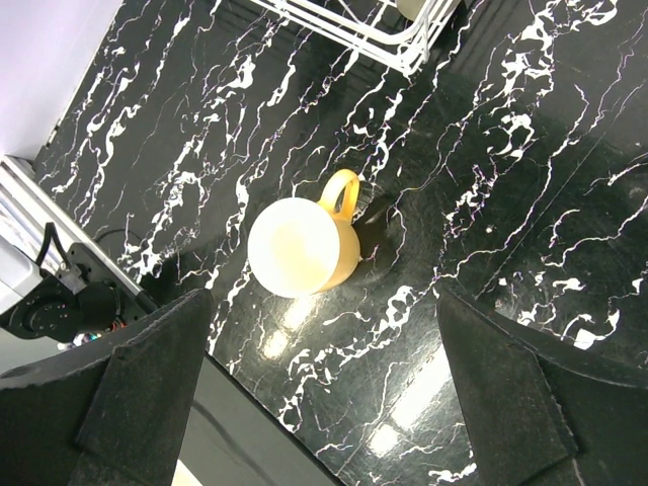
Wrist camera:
Q1. Please tell me the depth of the yellow mug at (x=303, y=246) as seen from the camera.
A) 15.1 cm
B) 32.0 cm
C) 67.9 cm
D) 7.1 cm
A1. B

Q2. How far away from the viewer does the point at (x=257, y=348) sit?
A) 23.4 cm
B) 44.1 cm
C) 12.4 cm
A2. B

Q3. Along the viewing direction, how far away is the point at (x=73, y=430)?
A) 6.9 cm
B) 13.4 cm
A3. A

Q4. Give me the range from the camera to the point at (x=356, y=53).
A) 41.7 cm
B) 67.9 cm
A4. A

Q5. Is it the point at (x=606, y=216) or the point at (x=275, y=455) that's closer to the camera?
A) the point at (x=606, y=216)
B) the point at (x=275, y=455)
A5. A

